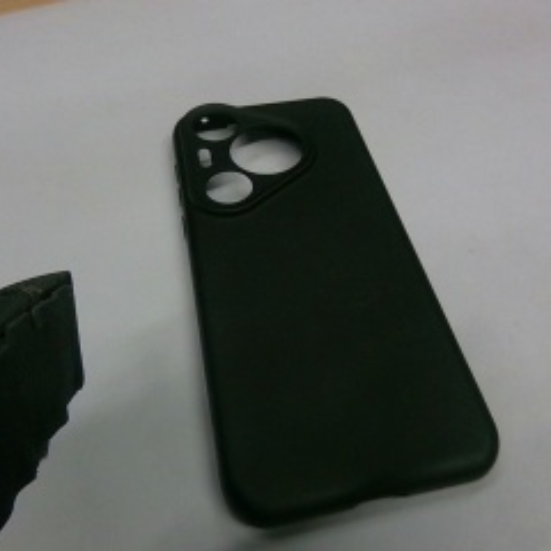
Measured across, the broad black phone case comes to 7.6 centimeters.
